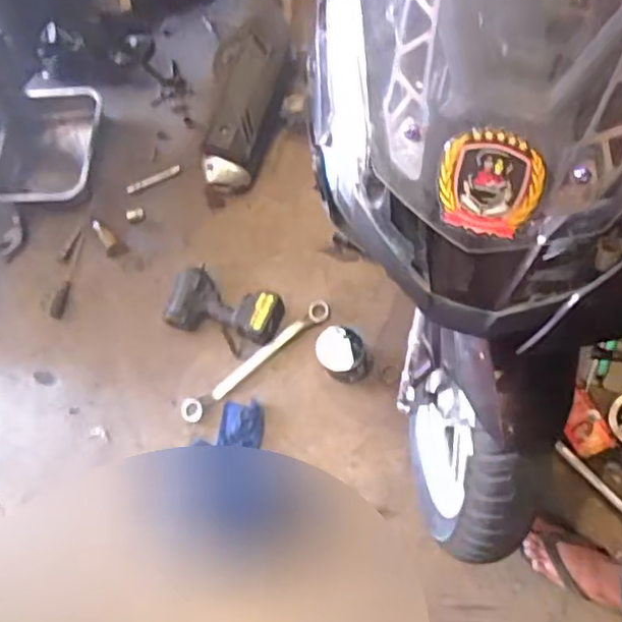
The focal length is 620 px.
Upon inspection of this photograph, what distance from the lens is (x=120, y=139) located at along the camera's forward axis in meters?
1.949

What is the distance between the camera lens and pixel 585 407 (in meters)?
1.289

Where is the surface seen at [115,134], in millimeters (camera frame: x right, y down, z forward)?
(-584, -528, 1959)

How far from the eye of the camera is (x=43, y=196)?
5.917 ft

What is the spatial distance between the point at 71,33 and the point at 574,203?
202.1 cm

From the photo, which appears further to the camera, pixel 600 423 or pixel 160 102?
pixel 160 102

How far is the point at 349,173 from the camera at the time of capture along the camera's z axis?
61.0 centimetres

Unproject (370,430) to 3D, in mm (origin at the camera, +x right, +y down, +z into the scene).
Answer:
(137, 276, 1414)

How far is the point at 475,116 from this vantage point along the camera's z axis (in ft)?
1.516

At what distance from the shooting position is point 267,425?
1.422 meters

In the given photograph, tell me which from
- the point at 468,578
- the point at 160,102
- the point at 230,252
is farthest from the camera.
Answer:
the point at 160,102

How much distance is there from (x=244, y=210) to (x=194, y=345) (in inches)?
16.66

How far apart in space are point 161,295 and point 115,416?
33.1cm

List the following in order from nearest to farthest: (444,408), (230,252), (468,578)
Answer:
1. (444,408)
2. (468,578)
3. (230,252)

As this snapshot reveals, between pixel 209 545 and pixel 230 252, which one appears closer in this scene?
pixel 209 545

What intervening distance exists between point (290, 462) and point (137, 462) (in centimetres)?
35.1

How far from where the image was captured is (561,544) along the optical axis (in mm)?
1150

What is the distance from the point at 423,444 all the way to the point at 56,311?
1.041 meters

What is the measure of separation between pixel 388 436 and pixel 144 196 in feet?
3.250

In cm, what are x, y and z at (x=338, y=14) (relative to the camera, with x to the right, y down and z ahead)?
(2.8, -28.1, 60.7)

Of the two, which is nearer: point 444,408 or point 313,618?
point 444,408

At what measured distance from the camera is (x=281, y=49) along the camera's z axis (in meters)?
1.834

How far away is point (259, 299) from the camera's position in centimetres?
148.0
